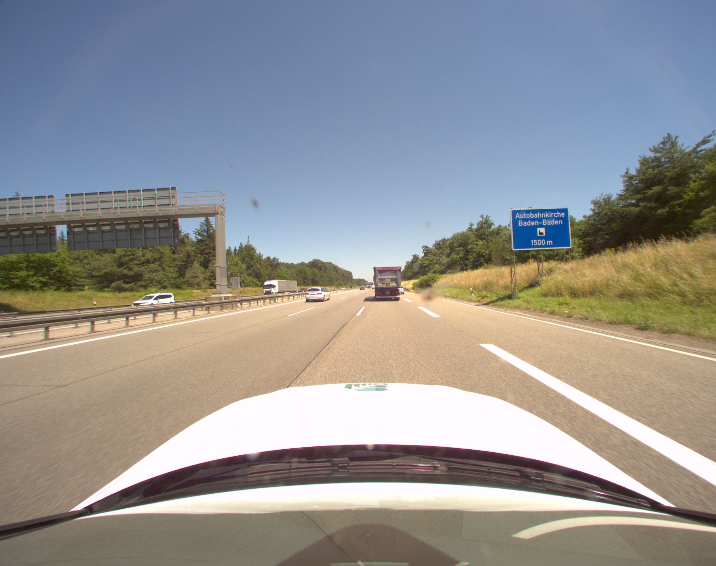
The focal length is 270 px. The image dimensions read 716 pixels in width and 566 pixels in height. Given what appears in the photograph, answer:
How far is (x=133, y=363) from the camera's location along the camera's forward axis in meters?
5.67

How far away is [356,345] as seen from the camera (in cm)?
688

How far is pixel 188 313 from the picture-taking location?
17738mm

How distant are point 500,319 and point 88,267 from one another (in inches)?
2671

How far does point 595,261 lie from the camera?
47.8 feet

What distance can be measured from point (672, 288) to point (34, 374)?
17.4m

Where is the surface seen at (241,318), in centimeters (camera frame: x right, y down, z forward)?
(-610, 186, 1346)

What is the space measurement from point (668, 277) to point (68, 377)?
17.3 metres

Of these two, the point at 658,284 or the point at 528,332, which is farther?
the point at 658,284

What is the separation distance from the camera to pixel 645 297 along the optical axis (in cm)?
976

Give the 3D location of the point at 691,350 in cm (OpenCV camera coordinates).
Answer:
(718, 148, 584)

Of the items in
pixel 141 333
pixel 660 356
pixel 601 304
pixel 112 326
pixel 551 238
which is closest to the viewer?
pixel 660 356

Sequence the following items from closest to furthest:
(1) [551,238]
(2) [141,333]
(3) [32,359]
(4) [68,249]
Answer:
(3) [32,359]
(2) [141,333]
(1) [551,238]
(4) [68,249]

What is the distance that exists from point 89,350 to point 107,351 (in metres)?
0.63

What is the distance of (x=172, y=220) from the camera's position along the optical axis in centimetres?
2107

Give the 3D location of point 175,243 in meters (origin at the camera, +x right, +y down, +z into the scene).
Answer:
(-14.83, -2.94, 21.17)

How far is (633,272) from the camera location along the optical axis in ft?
37.5

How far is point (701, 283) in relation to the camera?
331 inches

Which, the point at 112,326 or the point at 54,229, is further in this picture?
the point at 54,229

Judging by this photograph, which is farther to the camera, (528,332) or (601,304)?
(601,304)

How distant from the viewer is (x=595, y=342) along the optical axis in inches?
265

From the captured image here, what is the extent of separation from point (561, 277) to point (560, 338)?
10.1 meters

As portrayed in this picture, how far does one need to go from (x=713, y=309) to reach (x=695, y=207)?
1108 inches
